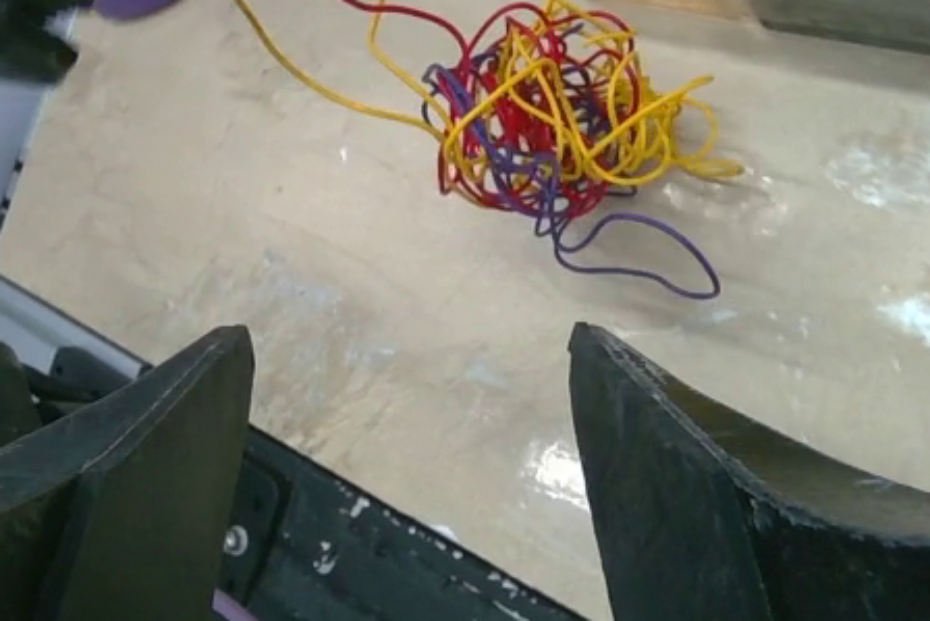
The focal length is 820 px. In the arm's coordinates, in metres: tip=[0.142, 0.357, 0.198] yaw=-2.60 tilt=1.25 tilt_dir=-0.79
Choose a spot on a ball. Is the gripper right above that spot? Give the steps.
Ball: at (563, 123)
Where the gripper would land: (705, 418)
Error right in the picture: about -0.014 m
Error up in the picture: about 0.090 m
Picture right, in the arm's axes = (cos(yaw), sin(yaw)) = (cos(-2.60), sin(-2.60)) = (-0.857, -0.516)
Picture up, in the arm's axes = (-sin(yaw), cos(yaw)) = (0.516, -0.857)
Move = error right * picture right + error up * picture up = -0.014 * (-0.857, -0.516) + 0.090 * (0.516, -0.857) = (0.058, -0.070) m
New position = tip + move = (0.142, 0.357) + (0.058, -0.070) = (0.200, 0.287) m
Distance to move = sqrt(0.058^2 + (-0.070)^2) = 0.091 m
Lined up (within 0.02 m)? 0.091 >= 0.02, so no
